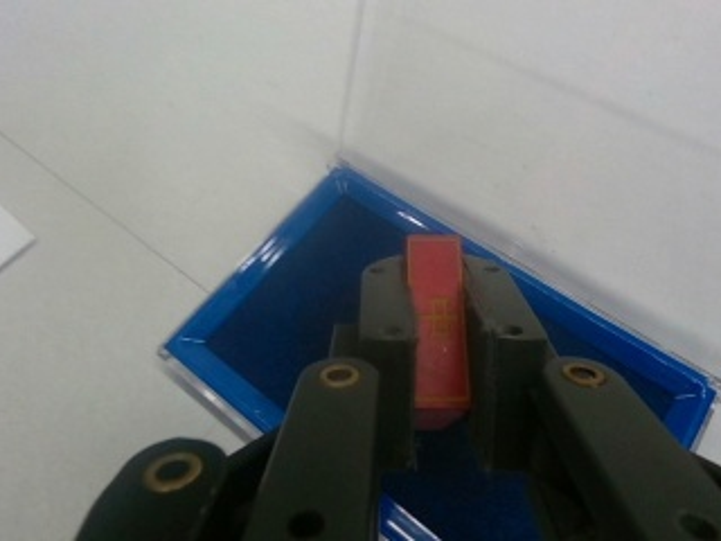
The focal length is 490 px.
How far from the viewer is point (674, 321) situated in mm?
153

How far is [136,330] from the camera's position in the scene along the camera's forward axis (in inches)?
6.60

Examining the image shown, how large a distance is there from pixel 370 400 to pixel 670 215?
15.6cm

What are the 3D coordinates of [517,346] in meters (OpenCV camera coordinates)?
(0.024, 0.011, 0.073)

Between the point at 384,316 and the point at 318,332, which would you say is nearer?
the point at 384,316

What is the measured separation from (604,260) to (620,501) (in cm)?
13.4

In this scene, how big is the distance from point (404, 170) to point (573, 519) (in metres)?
0.147

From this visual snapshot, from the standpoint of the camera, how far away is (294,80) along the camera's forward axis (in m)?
0.216

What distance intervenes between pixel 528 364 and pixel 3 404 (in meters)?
0.165

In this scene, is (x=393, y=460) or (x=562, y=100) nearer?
(x=393, y=460)

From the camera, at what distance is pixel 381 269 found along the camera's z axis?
0.106 metres

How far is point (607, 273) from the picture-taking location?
0.162 meters

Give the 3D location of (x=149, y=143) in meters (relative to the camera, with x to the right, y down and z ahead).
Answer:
(-0.087, -0.053, 0.206)

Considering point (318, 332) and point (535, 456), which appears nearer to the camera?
point (535, 456)

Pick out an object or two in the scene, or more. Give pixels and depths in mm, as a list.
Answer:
- red block [440,327]: 92 mm
- blue box [282,300]: 151 mm

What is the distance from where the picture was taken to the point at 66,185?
19.9 centimetres

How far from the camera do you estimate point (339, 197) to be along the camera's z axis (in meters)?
0.167

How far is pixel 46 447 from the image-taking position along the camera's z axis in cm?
15.3
